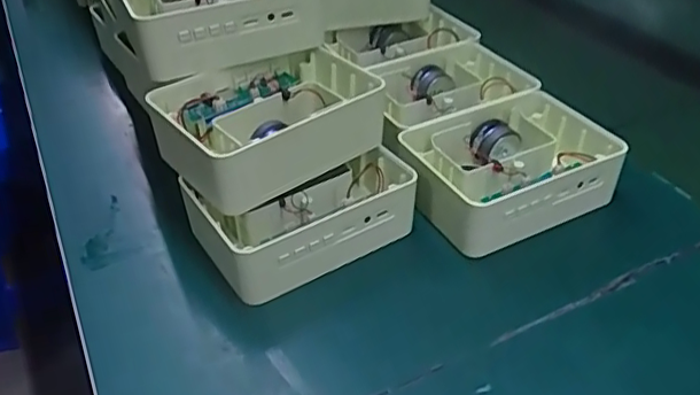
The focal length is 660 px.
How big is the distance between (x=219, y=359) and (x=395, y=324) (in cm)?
11.1

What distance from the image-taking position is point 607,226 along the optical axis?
1.552 ft

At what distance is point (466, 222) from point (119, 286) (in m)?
0.238

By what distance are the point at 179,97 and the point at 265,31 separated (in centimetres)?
7.8

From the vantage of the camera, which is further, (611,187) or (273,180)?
(611,187)

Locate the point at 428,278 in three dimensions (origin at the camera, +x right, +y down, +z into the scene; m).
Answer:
(0.054, 0.056, 0.451)

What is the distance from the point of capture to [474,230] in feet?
1.445

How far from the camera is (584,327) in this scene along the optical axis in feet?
1.332

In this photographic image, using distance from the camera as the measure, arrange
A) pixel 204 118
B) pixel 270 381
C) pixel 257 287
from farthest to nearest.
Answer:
pixel 204 118 → pixel 257 287 → pixel 270 381

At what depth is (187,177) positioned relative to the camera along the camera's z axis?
0.453 meters

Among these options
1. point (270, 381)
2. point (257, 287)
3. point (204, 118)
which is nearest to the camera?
point (270, 381)

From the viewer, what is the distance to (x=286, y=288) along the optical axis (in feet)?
1.414

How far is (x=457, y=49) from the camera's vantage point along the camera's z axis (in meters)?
0.602

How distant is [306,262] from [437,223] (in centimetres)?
10.3

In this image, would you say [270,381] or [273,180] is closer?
[270,381]

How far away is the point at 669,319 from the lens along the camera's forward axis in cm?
40.6

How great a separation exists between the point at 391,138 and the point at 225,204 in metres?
0.142

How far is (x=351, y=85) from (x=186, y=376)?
231 millimetres

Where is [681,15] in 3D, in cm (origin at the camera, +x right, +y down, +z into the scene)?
(73.2, -40.2, 145.2)

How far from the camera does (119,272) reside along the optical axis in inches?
17.90

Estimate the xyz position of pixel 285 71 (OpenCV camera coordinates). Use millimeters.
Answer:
(-50, -98, 511)

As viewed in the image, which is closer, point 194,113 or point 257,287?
point 257,287

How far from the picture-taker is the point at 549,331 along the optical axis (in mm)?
404
